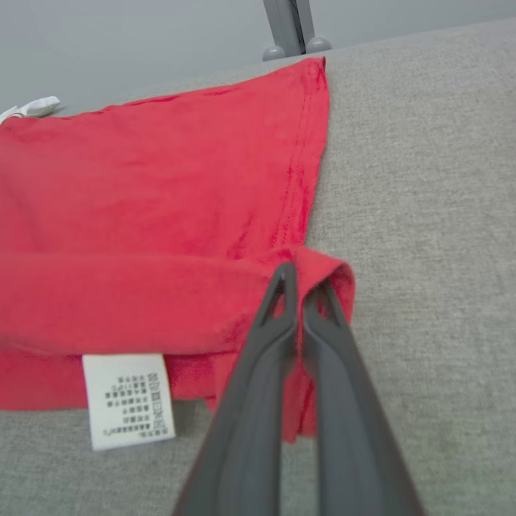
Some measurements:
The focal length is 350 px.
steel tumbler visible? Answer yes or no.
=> no
Let's figure out how wide the white care label is.
=> roughly 2.5 cm
Where in the image do you see the garment, and how far from the camera (in cm)?
=> <62, 216>, 19.8 cm
